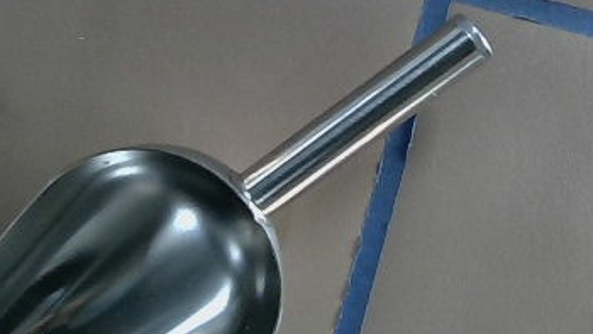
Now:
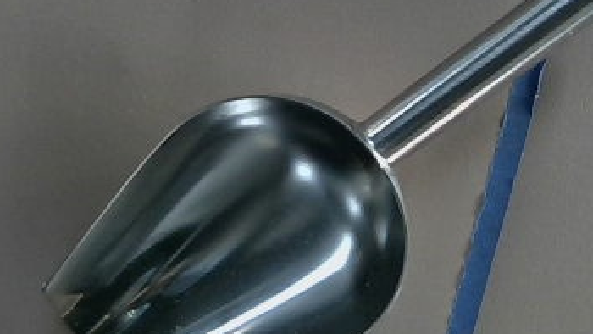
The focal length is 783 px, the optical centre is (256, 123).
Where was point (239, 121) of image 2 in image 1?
[121, 169]
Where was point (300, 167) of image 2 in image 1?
[184, 212]
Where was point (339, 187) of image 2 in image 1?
[221, 232]
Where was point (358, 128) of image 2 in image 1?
[236, 179]
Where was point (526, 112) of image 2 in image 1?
[400, 159]
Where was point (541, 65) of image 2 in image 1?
[412, 118]
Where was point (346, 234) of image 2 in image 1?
[227, 279]
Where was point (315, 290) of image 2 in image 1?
out of view
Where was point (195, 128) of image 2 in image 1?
[76, 177]
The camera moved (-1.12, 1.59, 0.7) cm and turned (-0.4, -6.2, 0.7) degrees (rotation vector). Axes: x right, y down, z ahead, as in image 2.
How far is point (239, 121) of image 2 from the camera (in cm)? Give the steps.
In image 1: (121, 169)
Lens distortion: small
With the camera's turn undone = (121, 169) rotated by (0.4, 6.2, -0.7) degrees = (208, 164)
Disparity in y = 164 - 121 = 43 px
Pixels from centre = 164 - 123 = 41 px
Depth = (focal length × move down - pixels from centre × move ahead) / disparity = (783 × 1.59 - 41 × 0.7) / 43 = (1244.97 - 28.7) / 43 = 1216.27 / 43 = 28.3 cm
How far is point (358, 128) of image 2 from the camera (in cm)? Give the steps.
In image 1: (236, 179)
Lens distortion: small
With the camera's turn undone = (236, 179) rotated by (0.4, 6.2, -0.7) degrees = (322, 173)
Disparity in y = 173 - 128 = 45 px
Pixels from centre = 173 - 123 = 50 px
Depth = (focal length × move down - pixels from centre × move ahead) / disparity = (783 × 1.59 - 50 × 0.7) / 45 = (1244.97 - 35) / 45 = 1209.97 / 45 = 26.9 cm
